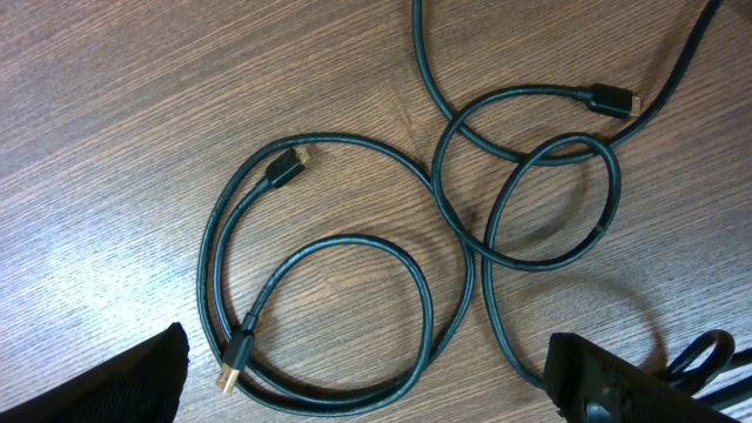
Operator: The gripper should point straight at the small plug @ (288, 165). How far must it move in each in-plane direction?
Robot: left 0.047 metres, up 0.007 metres
Operator: Suppose you drive the end effector forward by 0.058 metres. Would you still come up short of the small plug @ (288, 165)? True or false?
Robot: true
